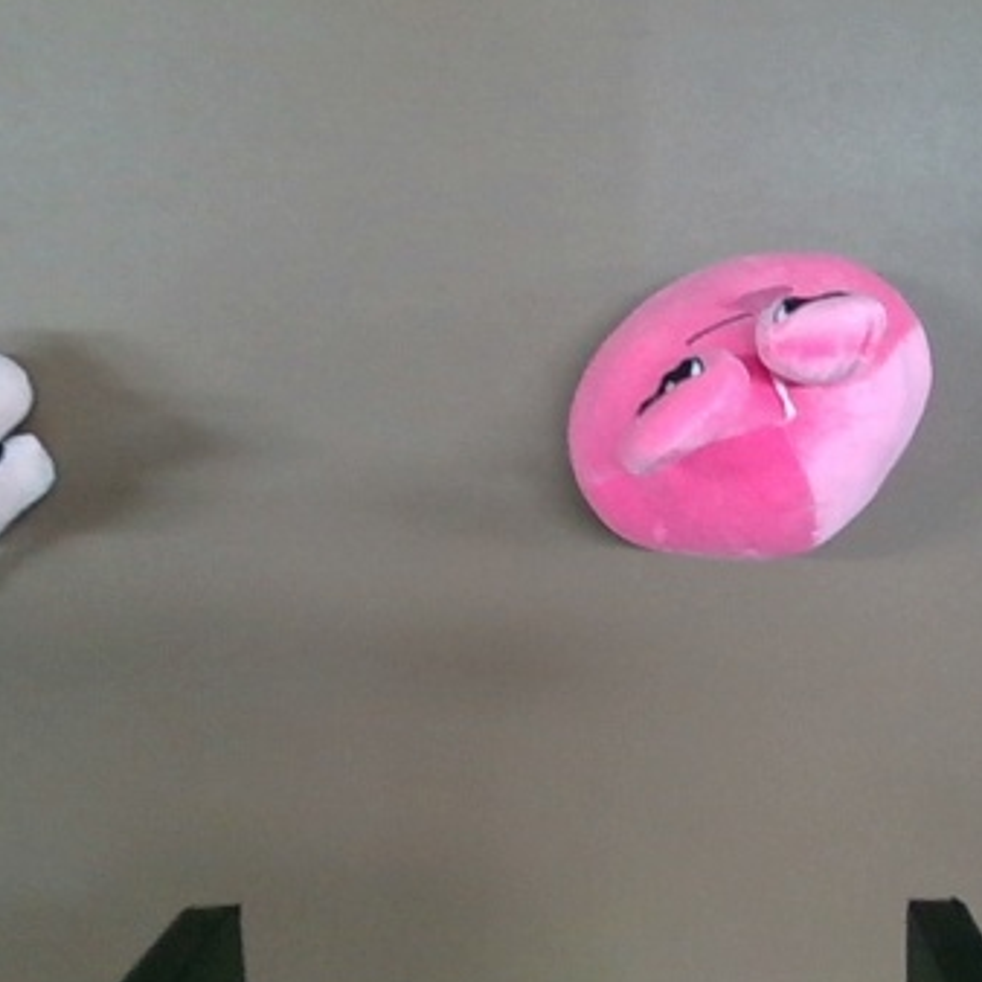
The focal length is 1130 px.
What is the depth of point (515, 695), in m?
0.695
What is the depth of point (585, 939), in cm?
72.5
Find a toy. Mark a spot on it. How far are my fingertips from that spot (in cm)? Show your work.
Where the fingertips would meet: at (578, 919), depth ≈ 16.4 cm
Toy: at (745, 411), depth ≈ 48.7 cm
Ahead = object depth - fingertip depth = 48.7 - 16.4 = 32.3 cm
Right of the fingertips ≈ 5.1 cm
Down from the fingertips ≈ -10.2 cm
Straight-line distance = sqrt(ahead^2 + right^2 + down^2) = sqrt(32.3^2 + 5.1^2 + (-10.2)^2) = 34.3 cm
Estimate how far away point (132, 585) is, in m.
0.700
